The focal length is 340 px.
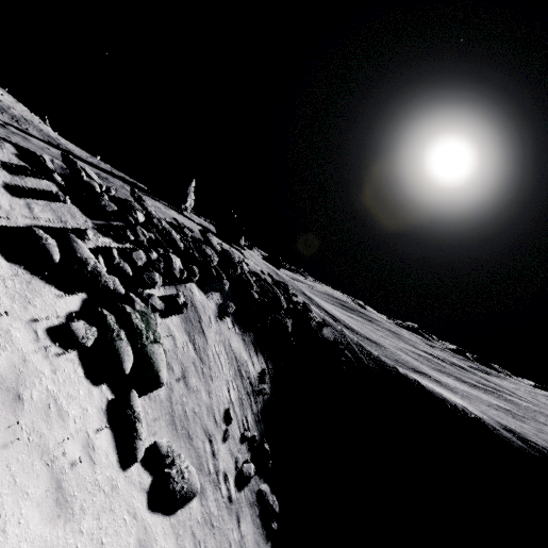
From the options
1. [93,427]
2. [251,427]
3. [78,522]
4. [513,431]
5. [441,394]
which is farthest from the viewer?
[513,431]

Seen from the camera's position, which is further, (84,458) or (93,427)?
(93,427)

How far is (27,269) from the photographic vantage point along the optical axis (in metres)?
8.67

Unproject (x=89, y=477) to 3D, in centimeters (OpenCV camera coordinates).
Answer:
(-417, 458, 771)

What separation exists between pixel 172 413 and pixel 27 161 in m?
10.3

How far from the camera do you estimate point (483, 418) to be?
4841 cm

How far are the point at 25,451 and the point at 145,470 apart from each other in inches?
158

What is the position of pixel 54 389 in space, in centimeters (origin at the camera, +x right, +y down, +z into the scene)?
(-499, 263, 770)

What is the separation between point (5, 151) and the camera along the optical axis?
11048 mm

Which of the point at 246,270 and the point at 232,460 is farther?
the point at 246,270

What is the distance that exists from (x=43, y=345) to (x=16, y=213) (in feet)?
14.3

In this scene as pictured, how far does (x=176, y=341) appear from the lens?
14.2m

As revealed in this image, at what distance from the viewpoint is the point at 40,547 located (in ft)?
20.0

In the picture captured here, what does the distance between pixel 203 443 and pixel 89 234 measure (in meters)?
8.61

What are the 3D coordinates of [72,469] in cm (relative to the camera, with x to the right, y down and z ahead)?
(-435, 421, 735)

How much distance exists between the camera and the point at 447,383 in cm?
7171

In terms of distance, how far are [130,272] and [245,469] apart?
959 cm

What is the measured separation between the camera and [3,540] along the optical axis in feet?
18.2

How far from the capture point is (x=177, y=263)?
1664 centimetres

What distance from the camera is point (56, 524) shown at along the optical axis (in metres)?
6.55

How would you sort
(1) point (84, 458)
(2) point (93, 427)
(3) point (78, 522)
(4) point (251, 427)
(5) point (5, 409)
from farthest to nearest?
(4) point (251, 427) → (2) point (93, 427) → (1) point (84, 458) → (3) point (78, 522) → (5) point (5, 409)

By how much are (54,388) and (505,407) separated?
92.4 metres
